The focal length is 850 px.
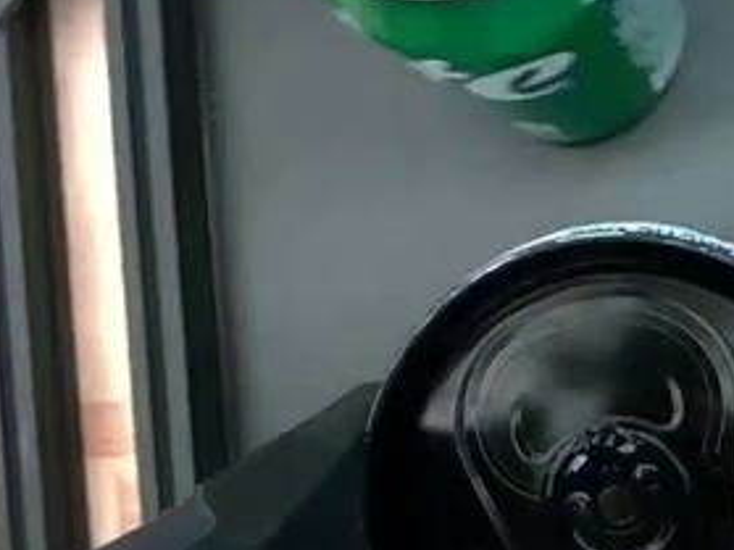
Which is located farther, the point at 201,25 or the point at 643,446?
the point at 201,25

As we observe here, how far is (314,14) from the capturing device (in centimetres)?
27.1

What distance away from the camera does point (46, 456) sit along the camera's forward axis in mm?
293

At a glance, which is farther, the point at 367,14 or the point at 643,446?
the point at 367,14

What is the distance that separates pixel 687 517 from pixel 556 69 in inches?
3.84

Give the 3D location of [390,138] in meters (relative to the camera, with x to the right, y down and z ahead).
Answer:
(0.008, -0.042, 0.264)

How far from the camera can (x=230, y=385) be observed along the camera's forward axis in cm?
28.5

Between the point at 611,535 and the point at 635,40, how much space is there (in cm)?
11.7

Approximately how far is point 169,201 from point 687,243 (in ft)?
0.688

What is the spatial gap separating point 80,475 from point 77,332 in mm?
46

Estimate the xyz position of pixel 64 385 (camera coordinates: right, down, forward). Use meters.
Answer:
(-0.094, 0.035, 0.296)

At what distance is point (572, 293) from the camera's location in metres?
0.089

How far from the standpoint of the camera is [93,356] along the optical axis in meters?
0.296

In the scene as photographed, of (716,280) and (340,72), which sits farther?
(340,72)

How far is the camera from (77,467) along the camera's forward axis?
29.8cm

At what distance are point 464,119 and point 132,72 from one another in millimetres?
102

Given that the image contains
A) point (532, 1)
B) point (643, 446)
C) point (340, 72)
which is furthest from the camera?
point (340, 72)

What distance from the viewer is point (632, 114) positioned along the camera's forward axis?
22.1cm

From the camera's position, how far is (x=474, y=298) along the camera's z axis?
0.090 m

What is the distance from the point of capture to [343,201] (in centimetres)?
27.1

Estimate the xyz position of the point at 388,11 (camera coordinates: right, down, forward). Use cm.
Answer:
(0.4, -4.2, 13.9)

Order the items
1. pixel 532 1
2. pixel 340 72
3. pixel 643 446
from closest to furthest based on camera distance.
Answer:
pixel 643 446 < pixel 532 1 < pixel 340 72

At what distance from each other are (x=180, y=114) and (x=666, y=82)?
14.7cm
